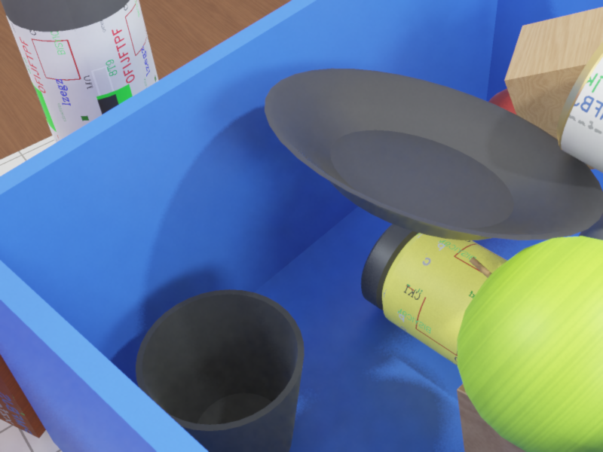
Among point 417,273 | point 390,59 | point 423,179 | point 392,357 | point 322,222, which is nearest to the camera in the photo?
point 423,179

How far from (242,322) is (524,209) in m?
0.15

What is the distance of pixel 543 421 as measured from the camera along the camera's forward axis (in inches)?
10.20

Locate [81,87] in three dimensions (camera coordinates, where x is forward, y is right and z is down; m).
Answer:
(0.463, -0.130, -0.082)

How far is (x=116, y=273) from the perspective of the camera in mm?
386

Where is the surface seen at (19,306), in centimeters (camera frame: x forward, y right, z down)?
(27.2, -9.8, 2.8)

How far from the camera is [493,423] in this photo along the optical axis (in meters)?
0.28

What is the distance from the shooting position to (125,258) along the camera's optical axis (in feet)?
1.26

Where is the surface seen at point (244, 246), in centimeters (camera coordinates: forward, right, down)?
(45.6, -3.3, 1.2)

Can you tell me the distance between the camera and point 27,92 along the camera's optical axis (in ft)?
6.96

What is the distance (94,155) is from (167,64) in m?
1.89

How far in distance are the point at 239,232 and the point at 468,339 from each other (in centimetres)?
19.4

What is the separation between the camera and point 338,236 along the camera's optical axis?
513mm

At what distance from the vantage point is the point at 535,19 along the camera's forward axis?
1.731 feet

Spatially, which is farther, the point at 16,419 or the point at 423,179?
the point at 16,419

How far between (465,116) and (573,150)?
0.07 m

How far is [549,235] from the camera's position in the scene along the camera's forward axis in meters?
0.29

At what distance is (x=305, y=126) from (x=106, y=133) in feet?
0.28

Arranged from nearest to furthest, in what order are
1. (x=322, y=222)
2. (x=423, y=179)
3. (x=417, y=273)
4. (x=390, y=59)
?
(x=423, y=179)
(x=417, y=273)
(x=390, y=59)
(x=322, y=222)

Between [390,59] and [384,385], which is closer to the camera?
[384,385]

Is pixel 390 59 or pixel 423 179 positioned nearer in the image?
pixel 423 179

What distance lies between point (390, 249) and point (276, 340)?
82 millimetres

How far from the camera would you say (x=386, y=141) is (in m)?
0.37
